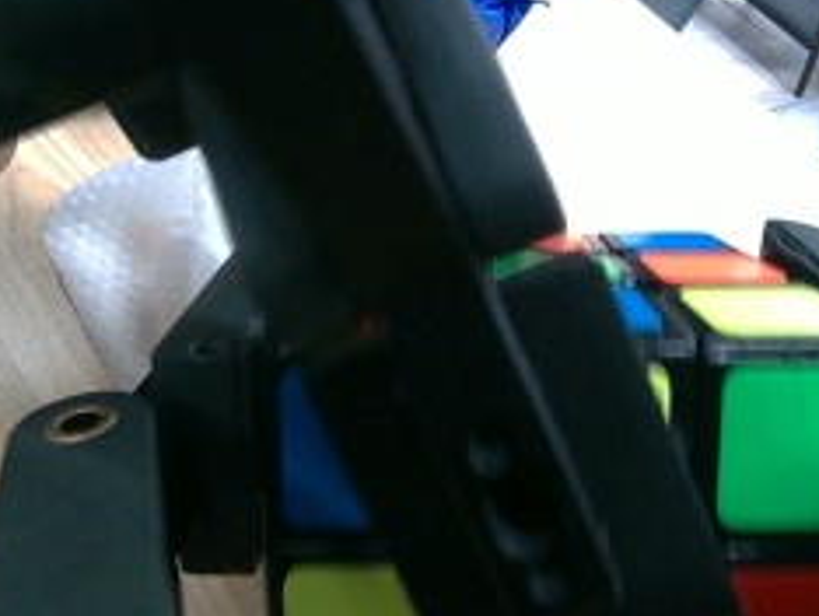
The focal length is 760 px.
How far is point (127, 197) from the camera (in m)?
0.188
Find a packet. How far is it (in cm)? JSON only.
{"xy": [502, 1], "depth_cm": 32.8}
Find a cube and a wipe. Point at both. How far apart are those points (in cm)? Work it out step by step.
Cube: pixel (771, 404), depth: about 7.0 cm
Wipe: pixel (127, 243), depth: about 18.7 cm
Gap across the image: about 11.4 cm
Depth gap = 18.7 - 7.0 = 11.7 cm
Distance = sqrt(gap across the image^2 + depth gap^2) = sqrt(11.4^2 + 11.7^2) = 16.3 cm
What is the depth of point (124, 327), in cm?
17.1
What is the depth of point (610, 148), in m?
0.362
